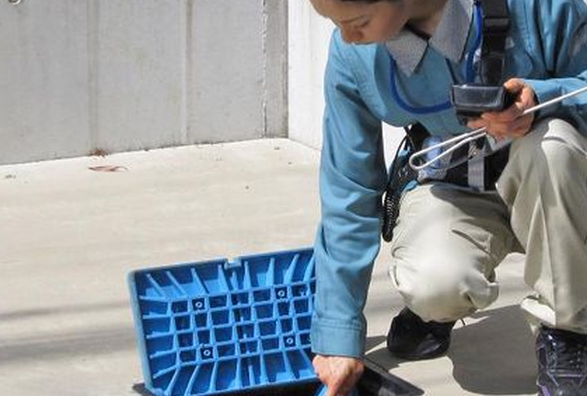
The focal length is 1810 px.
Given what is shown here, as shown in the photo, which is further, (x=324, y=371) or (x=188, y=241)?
(x=188, y=241)

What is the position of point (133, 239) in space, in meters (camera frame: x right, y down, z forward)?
(-0.48, 0.13, 5.44)

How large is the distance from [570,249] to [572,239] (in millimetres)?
22

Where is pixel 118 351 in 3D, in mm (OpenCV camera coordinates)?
(-438, 385, 4544)

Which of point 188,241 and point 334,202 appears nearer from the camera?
point 334,202

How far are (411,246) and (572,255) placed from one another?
400 millimetres

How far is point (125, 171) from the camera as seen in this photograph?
6213mm

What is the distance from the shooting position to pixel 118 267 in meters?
5.18

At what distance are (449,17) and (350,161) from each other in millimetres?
417

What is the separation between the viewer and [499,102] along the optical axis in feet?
12.4

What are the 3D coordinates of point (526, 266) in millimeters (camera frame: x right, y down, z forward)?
(526, 155, 4083)

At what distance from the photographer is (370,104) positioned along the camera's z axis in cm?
411

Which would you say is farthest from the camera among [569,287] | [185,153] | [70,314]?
[185,153]

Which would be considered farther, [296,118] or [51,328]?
[296,118]

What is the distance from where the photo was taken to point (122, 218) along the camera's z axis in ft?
18.6

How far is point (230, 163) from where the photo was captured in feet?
20.8

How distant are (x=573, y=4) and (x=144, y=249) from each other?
5.90 feet

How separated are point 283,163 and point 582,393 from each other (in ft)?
8.12

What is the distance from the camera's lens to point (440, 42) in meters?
3.97

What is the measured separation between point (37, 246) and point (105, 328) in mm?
744

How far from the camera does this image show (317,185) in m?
6.02

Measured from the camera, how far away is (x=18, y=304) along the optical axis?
193 inches

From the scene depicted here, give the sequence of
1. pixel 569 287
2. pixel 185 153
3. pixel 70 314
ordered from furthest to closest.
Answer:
pixel 185 153 → pixel 70 314 → pixel 569 287
